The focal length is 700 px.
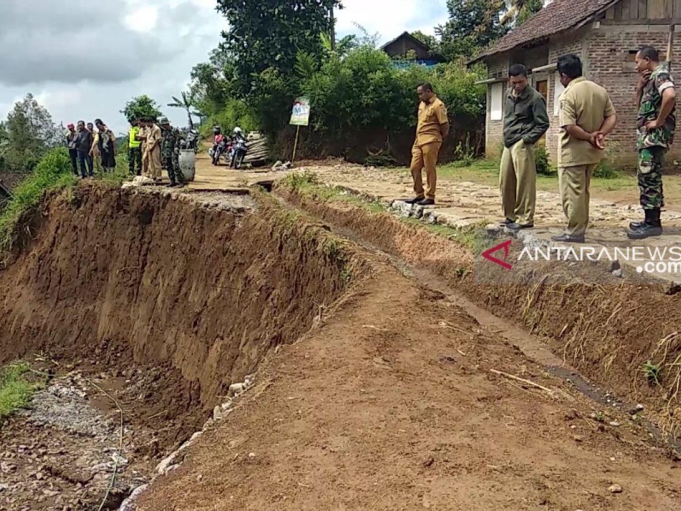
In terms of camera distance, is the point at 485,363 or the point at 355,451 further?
the point at 485,363

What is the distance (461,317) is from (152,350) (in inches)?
330

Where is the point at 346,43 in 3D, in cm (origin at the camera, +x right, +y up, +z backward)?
(20, 755, -2492)

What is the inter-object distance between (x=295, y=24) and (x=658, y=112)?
18469 mm

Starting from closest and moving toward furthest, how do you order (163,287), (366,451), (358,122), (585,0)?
1. (366,451)
2. (163,287)
3. (585,0)
4. (358,122)

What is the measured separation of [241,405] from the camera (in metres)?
4.90

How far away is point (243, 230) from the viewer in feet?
38.6

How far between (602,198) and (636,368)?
6782 mm

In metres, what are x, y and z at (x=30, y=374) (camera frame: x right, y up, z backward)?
(-6.22, -2.39, -13.99)

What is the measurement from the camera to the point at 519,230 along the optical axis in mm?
7368

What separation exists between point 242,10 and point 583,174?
1889 cm

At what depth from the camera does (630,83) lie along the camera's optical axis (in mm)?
15729

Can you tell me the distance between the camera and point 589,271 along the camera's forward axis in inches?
233

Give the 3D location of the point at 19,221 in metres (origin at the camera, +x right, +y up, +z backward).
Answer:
(-7.99, 0.85, -17.38)

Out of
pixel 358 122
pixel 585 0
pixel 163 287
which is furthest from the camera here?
pixel 358 122

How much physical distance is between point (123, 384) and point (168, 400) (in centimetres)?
184

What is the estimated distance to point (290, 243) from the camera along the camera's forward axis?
9955mm

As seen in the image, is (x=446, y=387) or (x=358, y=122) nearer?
(x=446, y=387)

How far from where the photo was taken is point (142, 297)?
14.4m

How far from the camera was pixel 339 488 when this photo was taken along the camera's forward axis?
3.51 m

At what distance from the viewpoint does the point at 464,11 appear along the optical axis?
35556 millimetres

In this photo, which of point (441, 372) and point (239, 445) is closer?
point (239, 445)

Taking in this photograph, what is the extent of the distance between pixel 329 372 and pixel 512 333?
1962 mm
